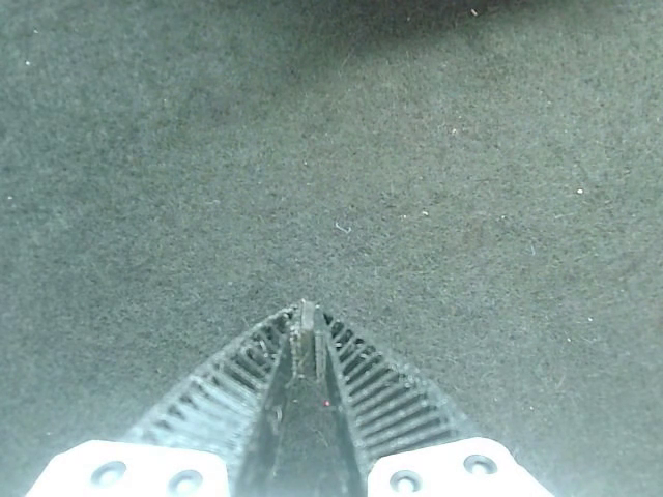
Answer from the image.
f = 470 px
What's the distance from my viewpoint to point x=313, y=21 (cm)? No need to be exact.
It's roughly 16 cm from the lens.
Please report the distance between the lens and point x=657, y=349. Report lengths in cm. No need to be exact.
Point x=657, y=349 sits about 14 cm away.
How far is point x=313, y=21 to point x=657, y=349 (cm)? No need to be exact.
15 cm
